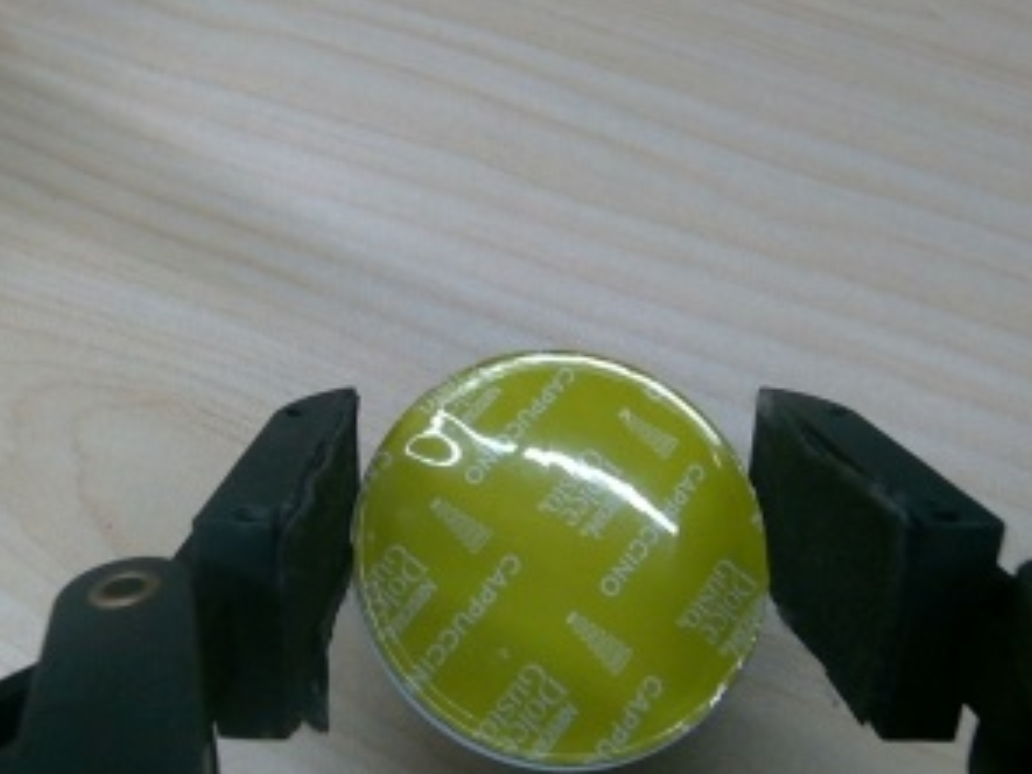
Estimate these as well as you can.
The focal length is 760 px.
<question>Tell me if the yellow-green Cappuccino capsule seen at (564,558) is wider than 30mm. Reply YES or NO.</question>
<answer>YES</answer>
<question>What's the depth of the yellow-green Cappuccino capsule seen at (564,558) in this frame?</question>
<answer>7.9cm</answer>
